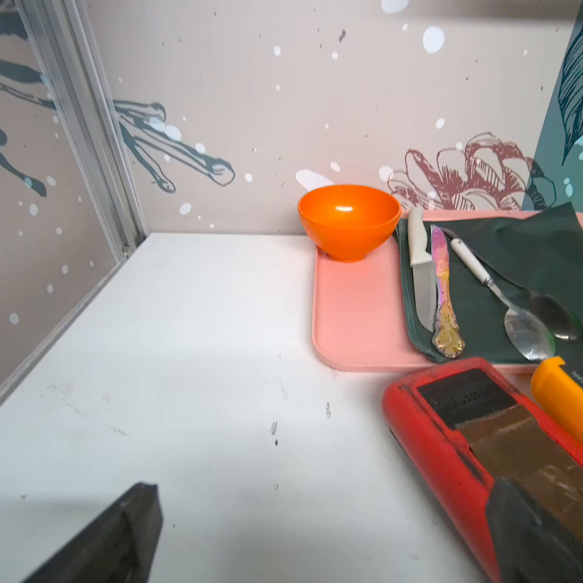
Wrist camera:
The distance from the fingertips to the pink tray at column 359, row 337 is 0.209 m.
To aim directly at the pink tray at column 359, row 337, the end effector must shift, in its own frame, down.
